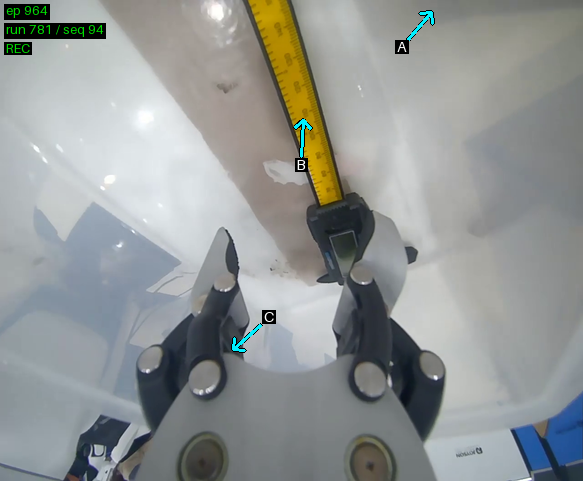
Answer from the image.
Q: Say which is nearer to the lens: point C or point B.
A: point C
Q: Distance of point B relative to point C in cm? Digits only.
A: 9.3
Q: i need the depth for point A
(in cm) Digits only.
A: 7.2
